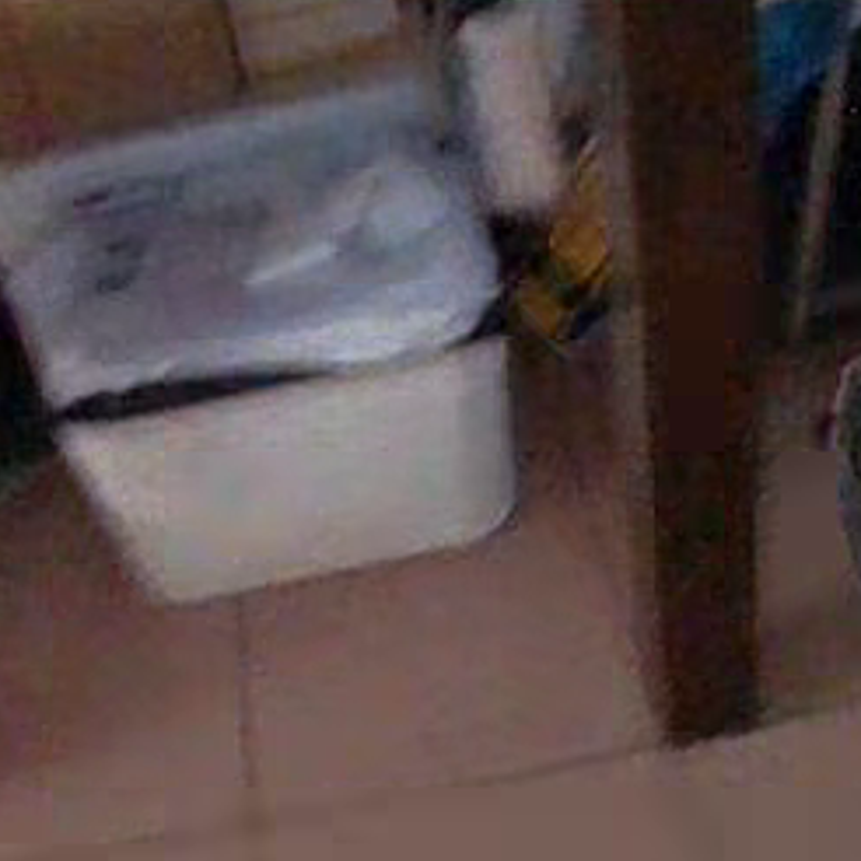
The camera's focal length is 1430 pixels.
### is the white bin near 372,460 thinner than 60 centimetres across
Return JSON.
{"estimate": true}

